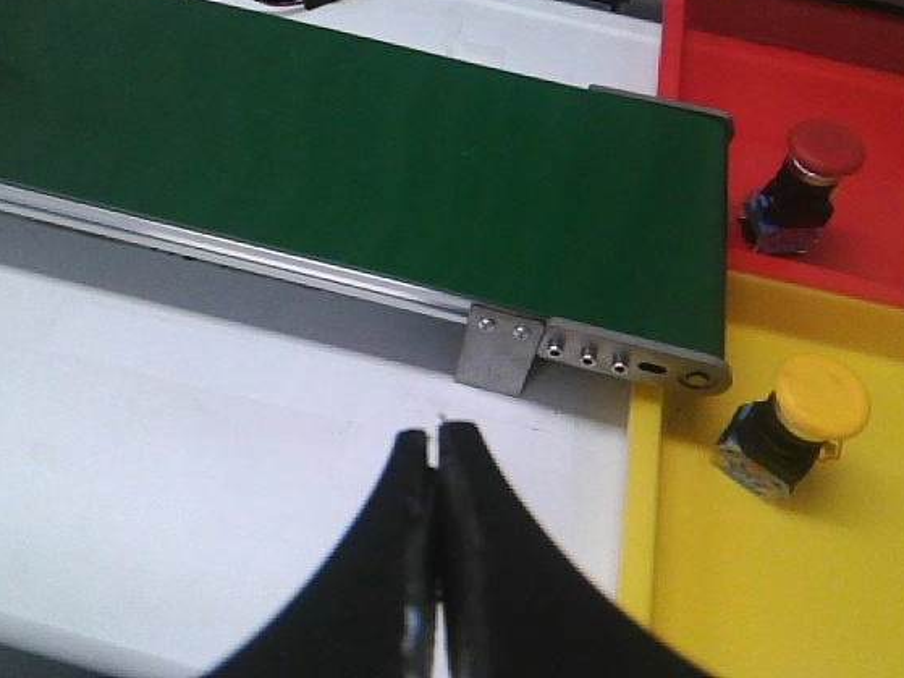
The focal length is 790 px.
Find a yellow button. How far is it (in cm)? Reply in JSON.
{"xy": [820, 398], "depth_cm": 31.6}
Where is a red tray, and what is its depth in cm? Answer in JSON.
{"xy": [778, 59], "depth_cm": 55.7}
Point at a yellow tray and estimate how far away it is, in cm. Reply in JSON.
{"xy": [828, 581], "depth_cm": 35.1}
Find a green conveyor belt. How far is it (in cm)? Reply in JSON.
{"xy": [508, 191], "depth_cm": 37.8}
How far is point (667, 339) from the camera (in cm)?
33.7
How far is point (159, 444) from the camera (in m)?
0.366
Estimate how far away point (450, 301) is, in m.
0.344
